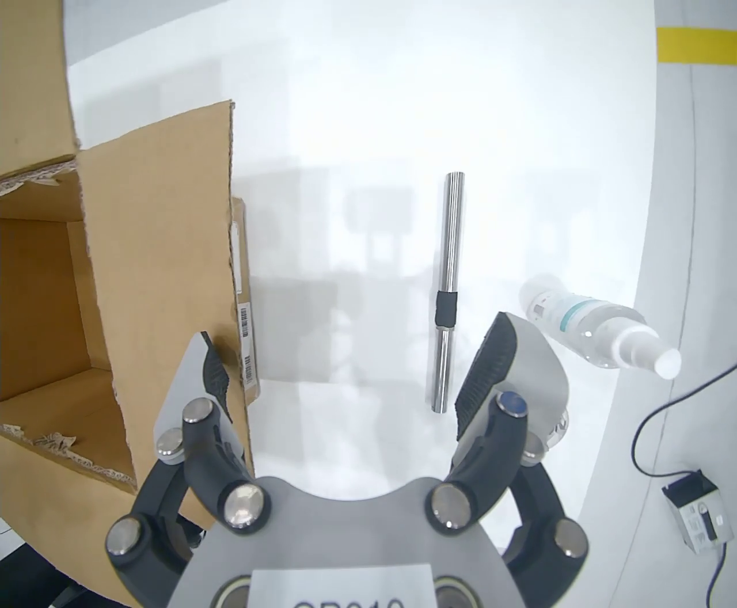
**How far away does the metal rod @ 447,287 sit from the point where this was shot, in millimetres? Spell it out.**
Two hundred sixty millimetres.

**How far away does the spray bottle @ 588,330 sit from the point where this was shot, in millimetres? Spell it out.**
One hundred sixty-five millimetres.

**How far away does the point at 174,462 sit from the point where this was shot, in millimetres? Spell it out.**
Eighty millimetres.

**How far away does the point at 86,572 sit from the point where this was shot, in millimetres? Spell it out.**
Two hundred thirty-seven millimetres.

